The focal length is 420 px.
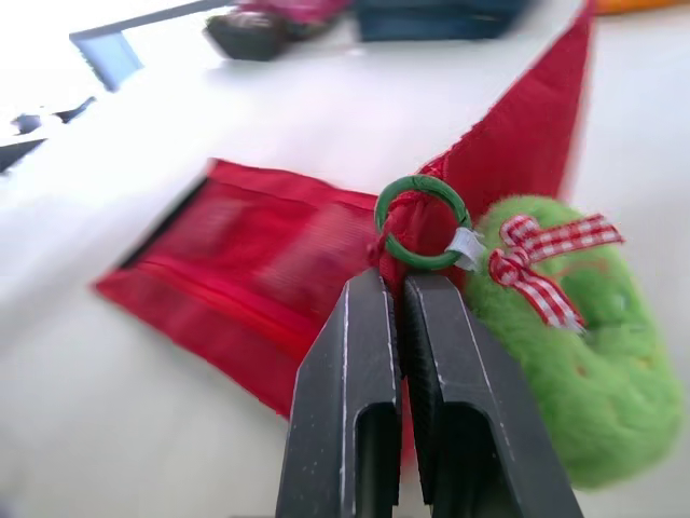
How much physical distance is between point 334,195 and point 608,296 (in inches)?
10.64

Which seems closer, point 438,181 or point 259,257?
point 438,181

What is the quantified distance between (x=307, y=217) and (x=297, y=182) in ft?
0.185

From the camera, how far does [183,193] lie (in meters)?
0.449

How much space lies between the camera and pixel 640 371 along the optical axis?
87 mm

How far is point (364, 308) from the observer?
0.244 feet

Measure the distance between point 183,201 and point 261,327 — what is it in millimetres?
226

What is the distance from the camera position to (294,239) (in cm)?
32.4

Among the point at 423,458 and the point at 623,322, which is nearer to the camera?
the point at 423,458

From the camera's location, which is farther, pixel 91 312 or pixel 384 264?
pixel 91 312

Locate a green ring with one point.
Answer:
[421,221]

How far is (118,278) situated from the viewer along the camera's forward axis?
1.241 feet

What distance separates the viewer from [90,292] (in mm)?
384

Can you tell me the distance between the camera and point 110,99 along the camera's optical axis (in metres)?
0.813

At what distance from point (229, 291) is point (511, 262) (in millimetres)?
249

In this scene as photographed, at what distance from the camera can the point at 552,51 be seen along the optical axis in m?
0.131

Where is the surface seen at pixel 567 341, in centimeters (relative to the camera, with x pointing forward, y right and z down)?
(9.0, 4.7, 1.8)

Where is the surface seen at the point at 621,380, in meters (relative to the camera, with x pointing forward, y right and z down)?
(0.086, 0.056, 0.025)
